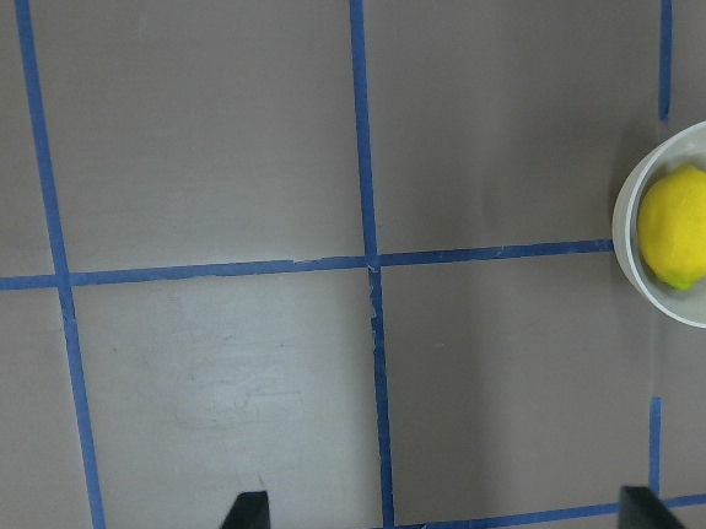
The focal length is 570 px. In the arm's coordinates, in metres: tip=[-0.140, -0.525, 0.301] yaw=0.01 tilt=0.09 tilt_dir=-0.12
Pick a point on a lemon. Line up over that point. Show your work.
Lemon: pixel (685, 211)
Going straight down, the gripper lands at: (379, 321)
Gap right in the picture ≈ 0.222 m
Gap up in the picture ≈ 0.082 m
Picture right, in the arm's axes = (cos(yaw), sin(yaw)) = (cos(0.01), sin(0.01)) = (1.000, 0.010)
Picture up, in the arm's axes = (-sin(yaw), cos(yaw)) = (-0.010, 1.000)
Move = gap right × picture right + gap up × picture up = 0.222 × (1.000, 0.010) + 0.082 × (-0.010, 1.000) = (0.221, 0.084) m
Target = tip + move = (-0.140, -0.525) + (0.221, 0.084) = (0.081, -0.441) m
Distance to move = √(0.221² + 0.084²) = 0.236 m
Lined up already (within 0.02 m)? 0.236 ≥ 0.02, so no
